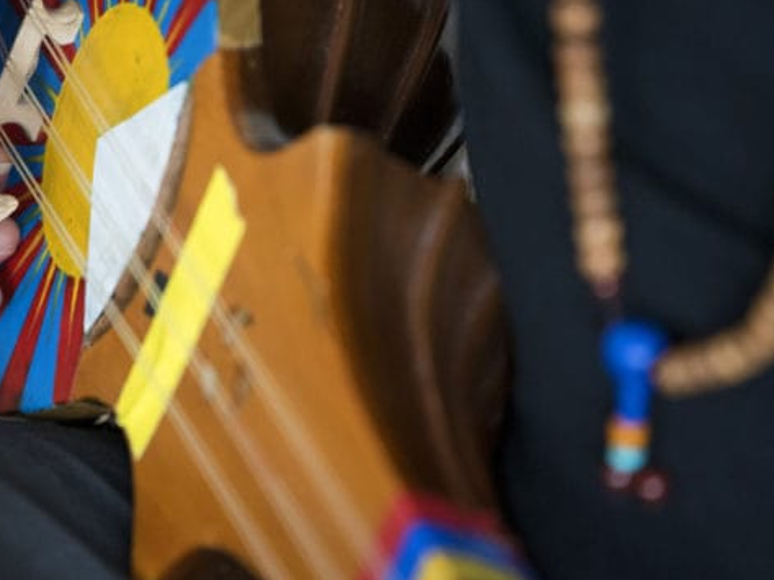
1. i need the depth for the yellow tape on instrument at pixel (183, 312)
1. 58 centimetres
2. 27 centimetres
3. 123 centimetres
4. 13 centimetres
1. 58 centimetres
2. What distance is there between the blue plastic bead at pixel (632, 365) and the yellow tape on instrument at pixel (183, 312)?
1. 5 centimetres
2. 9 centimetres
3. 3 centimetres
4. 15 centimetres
4. 15 centimetres
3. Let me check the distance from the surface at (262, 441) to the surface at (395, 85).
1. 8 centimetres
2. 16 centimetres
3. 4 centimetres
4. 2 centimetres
2. 16 centimetres
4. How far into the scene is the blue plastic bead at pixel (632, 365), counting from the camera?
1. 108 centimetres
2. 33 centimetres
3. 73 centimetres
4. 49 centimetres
4. 49 centimetres
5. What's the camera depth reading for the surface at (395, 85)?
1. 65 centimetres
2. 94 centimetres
1. 65 centimetres
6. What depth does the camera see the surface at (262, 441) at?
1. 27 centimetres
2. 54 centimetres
2. 54 centimetres
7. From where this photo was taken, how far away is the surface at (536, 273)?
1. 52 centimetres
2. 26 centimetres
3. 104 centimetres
1. 52 centimetres
